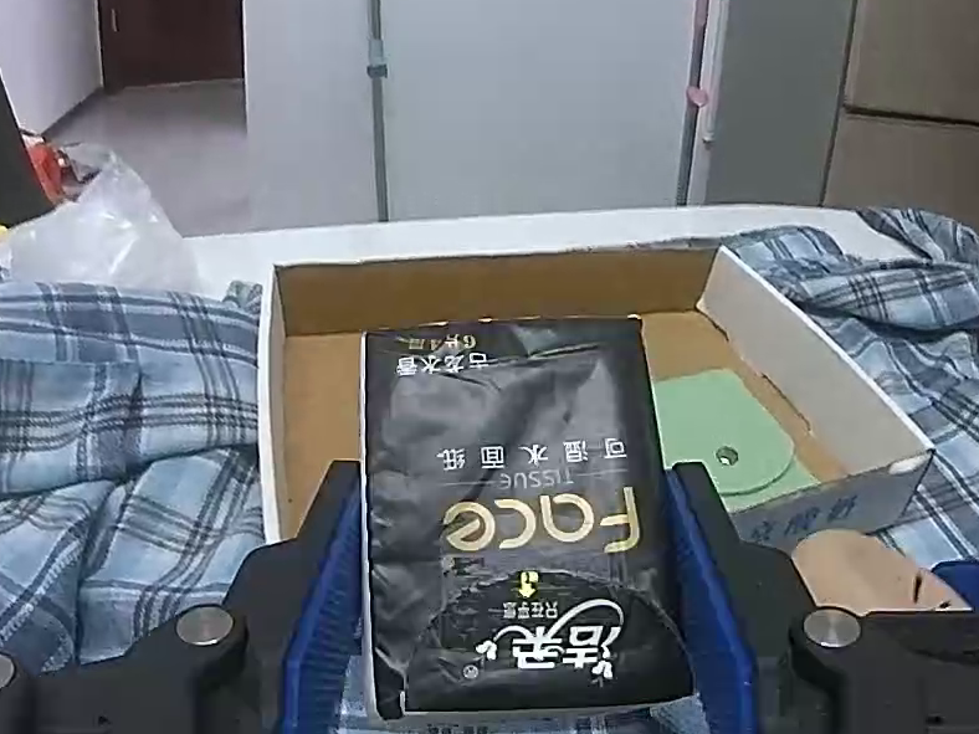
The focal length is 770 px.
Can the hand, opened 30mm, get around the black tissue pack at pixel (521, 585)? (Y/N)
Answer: N
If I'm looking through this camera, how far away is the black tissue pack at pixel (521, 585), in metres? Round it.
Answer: Roughly 0.10m from the viewpoint.
